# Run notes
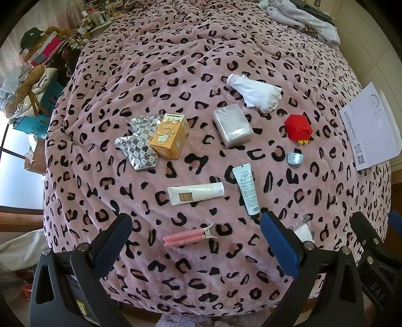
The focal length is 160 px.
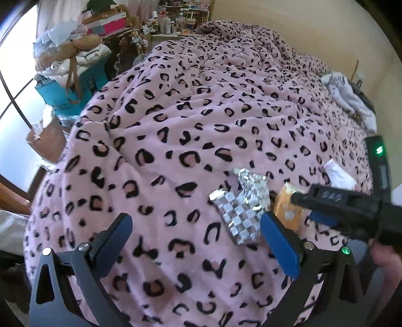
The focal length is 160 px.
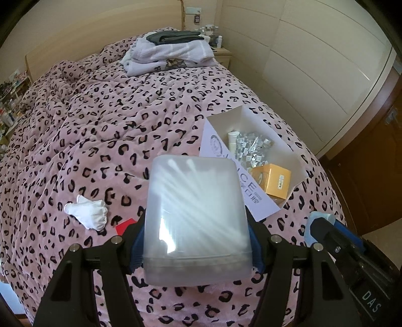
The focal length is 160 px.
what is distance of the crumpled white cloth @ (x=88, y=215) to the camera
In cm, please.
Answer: 28.7 cm
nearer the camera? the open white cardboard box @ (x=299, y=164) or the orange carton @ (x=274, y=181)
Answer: The orange carton
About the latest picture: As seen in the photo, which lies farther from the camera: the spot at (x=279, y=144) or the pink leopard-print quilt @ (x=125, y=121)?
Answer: The pink leopard-print quilt @ (x=125, y=121)
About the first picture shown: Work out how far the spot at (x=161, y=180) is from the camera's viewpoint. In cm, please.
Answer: 31.3 cm
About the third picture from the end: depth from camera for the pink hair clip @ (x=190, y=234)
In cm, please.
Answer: 28.0 cm
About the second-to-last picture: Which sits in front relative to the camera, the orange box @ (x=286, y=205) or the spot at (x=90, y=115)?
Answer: The orange box @ (x=286, y=205)
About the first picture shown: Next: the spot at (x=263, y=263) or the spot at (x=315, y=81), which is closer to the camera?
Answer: The spot at (x=263, y=263)
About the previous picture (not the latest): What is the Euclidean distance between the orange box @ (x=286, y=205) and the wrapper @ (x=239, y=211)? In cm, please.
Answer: 8.1 cm
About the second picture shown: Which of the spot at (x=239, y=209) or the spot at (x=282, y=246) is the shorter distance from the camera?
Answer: The spot at (x=282, y=246)
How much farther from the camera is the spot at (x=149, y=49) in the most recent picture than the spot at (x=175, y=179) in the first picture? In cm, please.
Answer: 27.4 cm
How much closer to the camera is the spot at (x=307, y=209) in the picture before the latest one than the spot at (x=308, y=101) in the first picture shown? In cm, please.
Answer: 6.1 cm
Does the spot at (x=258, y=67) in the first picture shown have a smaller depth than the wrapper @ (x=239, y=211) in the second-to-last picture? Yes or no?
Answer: No
